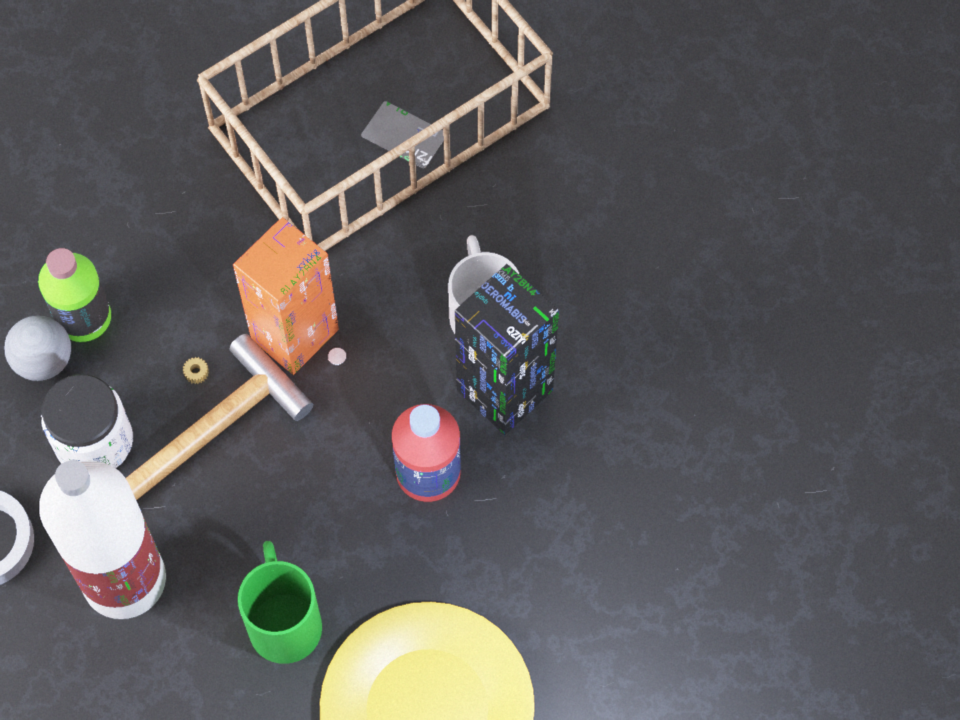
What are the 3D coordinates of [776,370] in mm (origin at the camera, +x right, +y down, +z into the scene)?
(324, 11, 2337)

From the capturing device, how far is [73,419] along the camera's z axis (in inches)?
87.16

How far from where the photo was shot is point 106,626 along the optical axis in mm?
2224

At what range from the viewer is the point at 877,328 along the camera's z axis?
235.7 centimetres

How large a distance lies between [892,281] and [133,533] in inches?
35.12

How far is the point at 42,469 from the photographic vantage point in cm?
229.3

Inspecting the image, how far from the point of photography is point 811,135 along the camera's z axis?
2454 millimetres

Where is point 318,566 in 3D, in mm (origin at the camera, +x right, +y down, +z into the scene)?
(-170, 217, 2249)

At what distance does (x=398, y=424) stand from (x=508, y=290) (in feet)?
0.600

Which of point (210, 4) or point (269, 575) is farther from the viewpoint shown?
point (210, 4)

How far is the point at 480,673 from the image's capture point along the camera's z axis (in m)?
2.198

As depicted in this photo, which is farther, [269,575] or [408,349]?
[408,349]

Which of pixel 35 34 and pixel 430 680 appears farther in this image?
pixel 35 34

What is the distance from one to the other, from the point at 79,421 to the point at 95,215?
0.304 meters

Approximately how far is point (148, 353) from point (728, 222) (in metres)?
0.663

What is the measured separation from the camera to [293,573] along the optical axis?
2157 millimetres

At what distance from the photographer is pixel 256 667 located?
2.206m
